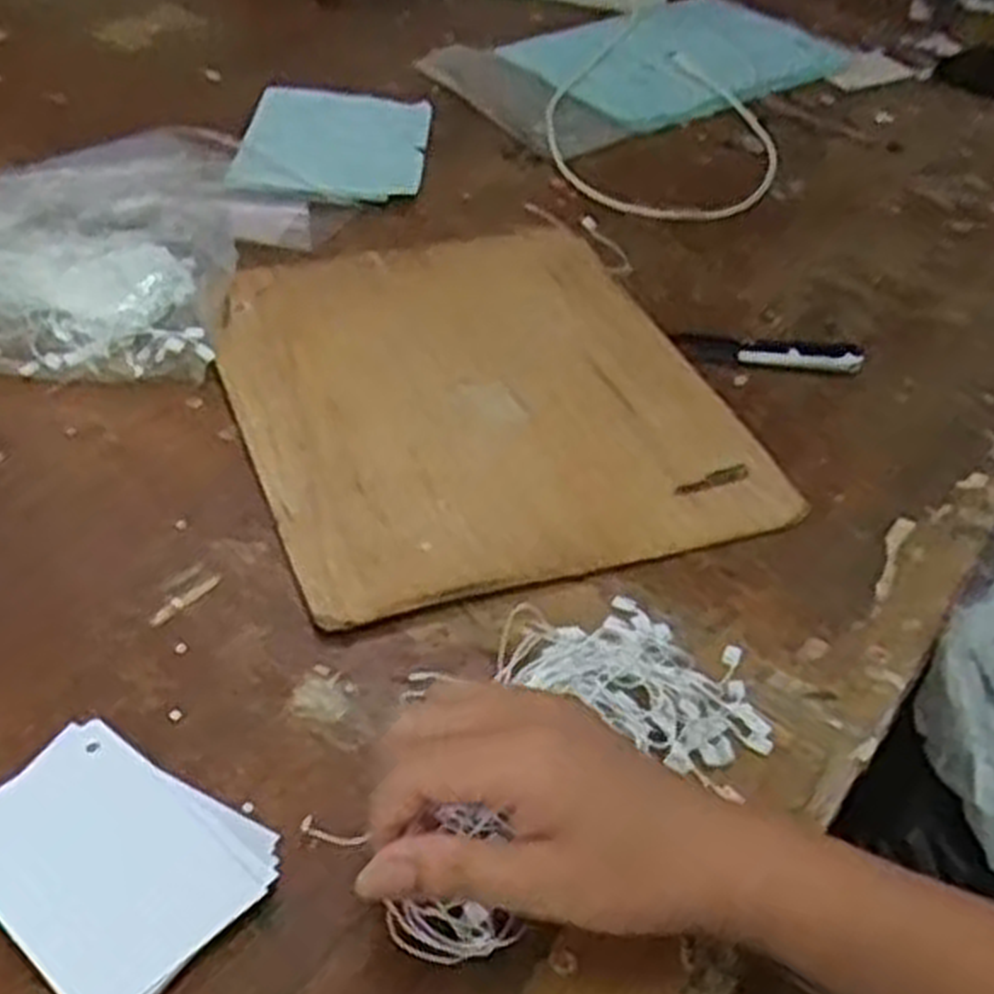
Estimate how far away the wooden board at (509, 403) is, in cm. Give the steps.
Endpoints: (289, 567), (771, 455)
Real size ~ 26.0 cm
Apparent size = sqrt((771 - 289)**2 + (567 - 455)**2) = 495 px
Focal length ~ 1170 px
Depth = focal length * real size / apparent size = 1170 * 26.0 / 495 = 61.5 cm
